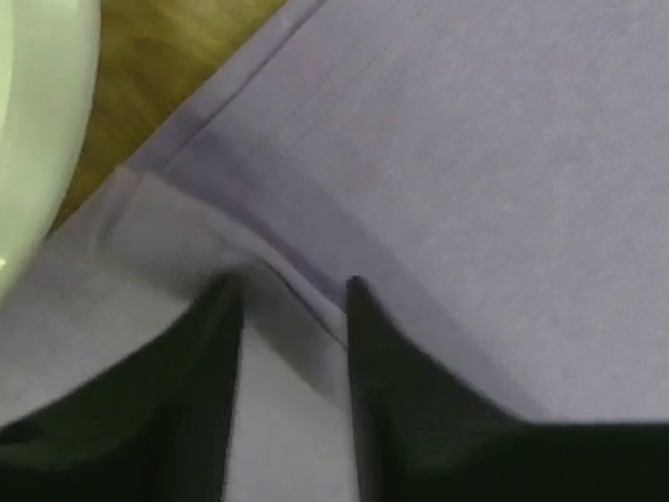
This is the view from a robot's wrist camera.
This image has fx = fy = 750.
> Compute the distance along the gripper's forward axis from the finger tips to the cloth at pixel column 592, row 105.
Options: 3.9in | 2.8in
2.8in
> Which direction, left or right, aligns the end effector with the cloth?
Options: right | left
right
